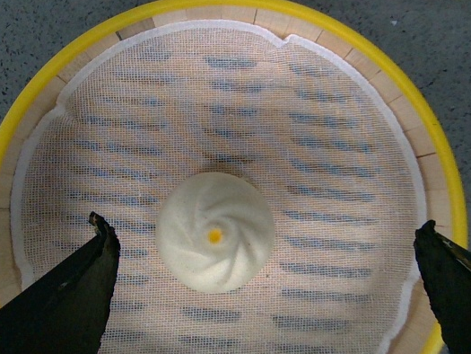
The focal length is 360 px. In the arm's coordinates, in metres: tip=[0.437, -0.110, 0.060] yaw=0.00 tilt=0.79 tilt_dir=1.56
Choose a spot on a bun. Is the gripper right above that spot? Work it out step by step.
Bun: at (214, 243)
Where the gripper would land: (250, 242)
Gap right in the image ≈ -0.015 m
Gap up in the image ≈ -0.001 m
Image right, in the arm's axes = (cos(yaw), sin(yaw)) = (cos(0.00), sin(0.00)) = (1.000, 0.000)
Image up, in the arm's axes = (-sin(yaw), cos(yaw)) = (0.000, 1.000)
Move = gap right · image right + gap up · image up = -0.015 · (1.000, 0.000) + (-0.001) · (0.000, 1.000) = (-0.015, -0.001) m
New position = tip + move = (0.437, -0.110) + (-0.015, -0.001) = (0.422, -0.111) m
Length of the move = √((-0.015)² + (-0.001)²) = 0.015 m
Lined up (within 0.02 m)? 0.015 < 0.02, so yes
